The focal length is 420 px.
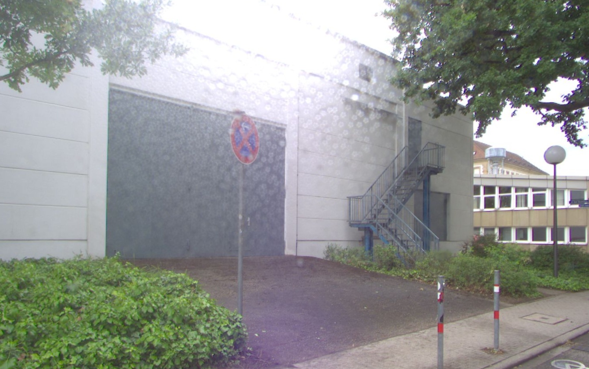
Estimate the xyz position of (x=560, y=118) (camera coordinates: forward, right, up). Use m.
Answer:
(18.88, 11.47, 2.72)

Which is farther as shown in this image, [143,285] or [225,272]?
[225,272]

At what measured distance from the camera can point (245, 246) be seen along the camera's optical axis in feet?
43.0

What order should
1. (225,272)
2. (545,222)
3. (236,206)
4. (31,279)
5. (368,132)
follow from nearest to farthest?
(31,279)
(225,272)
(236,206)
(368,132)
(545,222)

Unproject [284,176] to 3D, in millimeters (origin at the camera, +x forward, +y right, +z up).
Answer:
(14369, -326, 248)

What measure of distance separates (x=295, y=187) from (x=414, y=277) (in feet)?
17.0

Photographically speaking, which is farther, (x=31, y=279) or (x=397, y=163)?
(x=397, y=163)

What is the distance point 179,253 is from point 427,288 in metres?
6.61

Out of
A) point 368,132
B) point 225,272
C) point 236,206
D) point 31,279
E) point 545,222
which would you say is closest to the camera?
point 31,279

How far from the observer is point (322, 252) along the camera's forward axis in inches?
603

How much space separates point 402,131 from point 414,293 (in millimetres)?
10960

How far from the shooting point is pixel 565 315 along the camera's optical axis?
8.17 m

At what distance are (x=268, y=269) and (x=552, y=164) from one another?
8779 mm

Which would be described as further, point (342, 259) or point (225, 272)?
point (342, 259)

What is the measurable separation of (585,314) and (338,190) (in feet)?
29.6

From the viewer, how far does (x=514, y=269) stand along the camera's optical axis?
10189mm

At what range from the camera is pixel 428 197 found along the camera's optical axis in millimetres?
18452

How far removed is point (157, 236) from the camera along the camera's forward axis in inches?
444

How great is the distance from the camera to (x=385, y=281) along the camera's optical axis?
1053 cm

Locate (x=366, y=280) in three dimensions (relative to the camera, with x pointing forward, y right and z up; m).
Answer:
(10.36, 1.77, -2.27)

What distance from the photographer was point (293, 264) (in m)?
11.9

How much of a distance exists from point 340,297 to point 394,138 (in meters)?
11.6

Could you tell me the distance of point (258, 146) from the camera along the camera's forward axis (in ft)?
17.9
